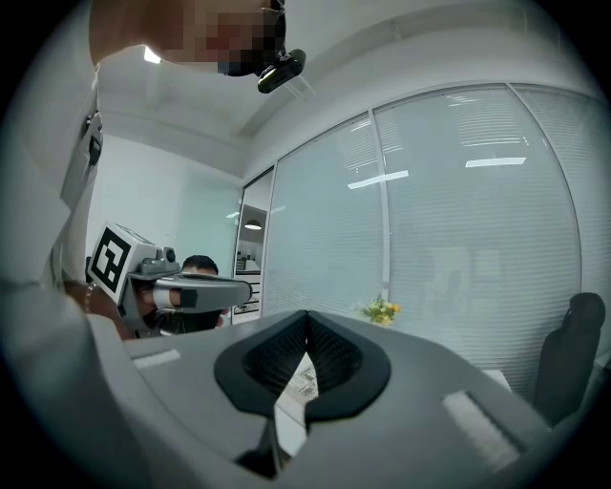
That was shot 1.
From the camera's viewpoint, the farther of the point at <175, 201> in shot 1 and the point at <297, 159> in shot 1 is the point at <175, 201> in shot 1.
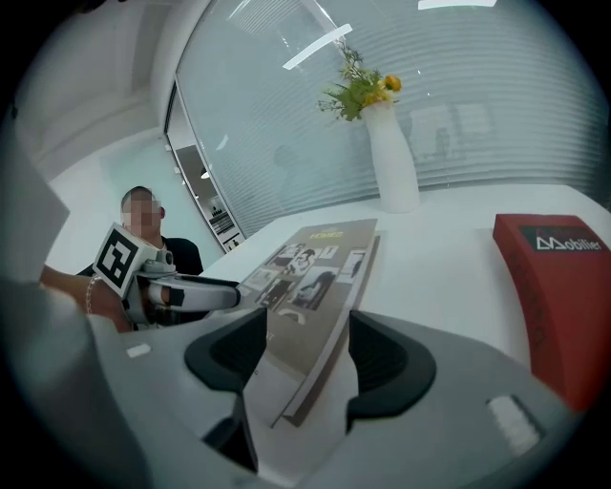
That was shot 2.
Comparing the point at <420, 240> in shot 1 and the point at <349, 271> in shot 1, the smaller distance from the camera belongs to the point at <420, 240> in shot 1.
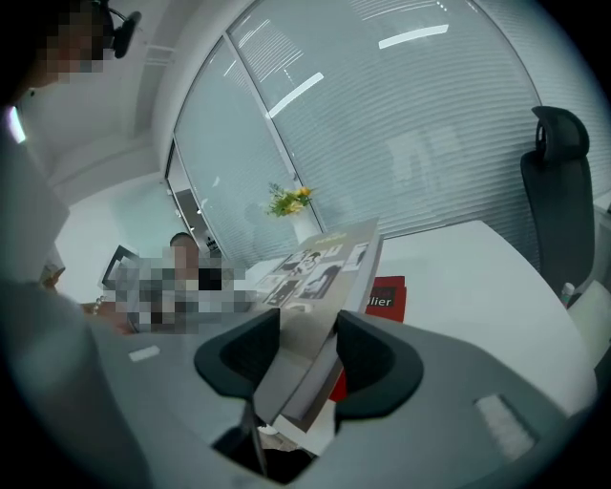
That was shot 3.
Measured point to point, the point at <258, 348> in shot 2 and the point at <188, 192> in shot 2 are 7.3 ft apart.
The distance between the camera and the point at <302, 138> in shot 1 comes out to 4.5 ft.
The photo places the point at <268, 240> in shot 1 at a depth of 4.6 ft.
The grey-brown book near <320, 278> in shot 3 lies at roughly 0.4 ft from the camera.
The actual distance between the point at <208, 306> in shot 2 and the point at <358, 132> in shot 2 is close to 1.8 ft.
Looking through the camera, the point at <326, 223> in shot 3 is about 2.1 ft away.
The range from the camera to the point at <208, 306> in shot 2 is 0.4 ft.
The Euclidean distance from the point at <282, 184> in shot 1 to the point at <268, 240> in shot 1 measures 1.9 ft.
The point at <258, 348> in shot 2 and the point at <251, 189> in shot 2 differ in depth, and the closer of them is the point at <258, 348> in shot 2.
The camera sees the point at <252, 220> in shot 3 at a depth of 2.9 ft.
